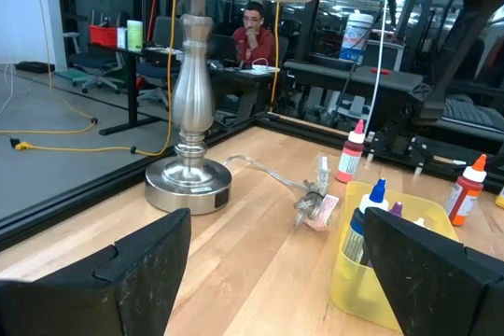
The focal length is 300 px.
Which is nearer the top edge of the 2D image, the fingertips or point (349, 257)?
the fingertips

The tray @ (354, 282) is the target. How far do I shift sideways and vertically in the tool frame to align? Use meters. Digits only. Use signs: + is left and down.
[-0.08, 0.13]

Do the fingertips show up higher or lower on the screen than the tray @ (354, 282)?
higher

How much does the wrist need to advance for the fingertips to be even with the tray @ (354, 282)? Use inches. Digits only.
5

